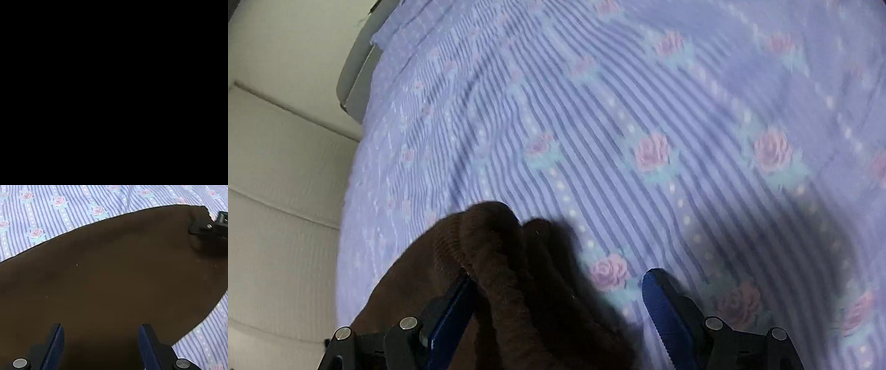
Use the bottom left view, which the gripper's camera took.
How far off is pixel (120,246) from whoever took this picture? No need to be exact. -> 9 inches.
Work out how far pixel (203,311) is from the camera's viewpoint. No need to be exact. -> 9 inches.
What's the depth to pixel (225,281)? No need to be exact. -> 10 inches.
In this image, which is closer: pixel (41,241) or pixel (90,343)? -> Pixel (90,343).
Quick one: depth of pixel (184,344)? No need to be exact. -> 9 inches.
